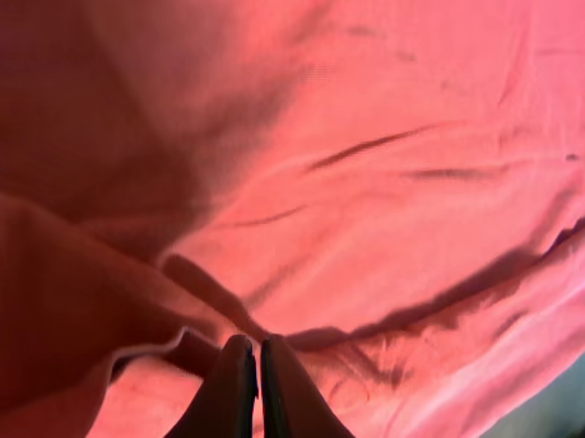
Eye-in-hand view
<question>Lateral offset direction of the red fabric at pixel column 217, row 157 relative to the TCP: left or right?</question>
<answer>left</answer>
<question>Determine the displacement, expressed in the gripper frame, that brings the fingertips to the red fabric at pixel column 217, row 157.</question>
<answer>left 0.012 m, up 0.031 m, forward 0.050 m</answer>
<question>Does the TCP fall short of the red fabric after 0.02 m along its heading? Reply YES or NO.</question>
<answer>YES</answer>
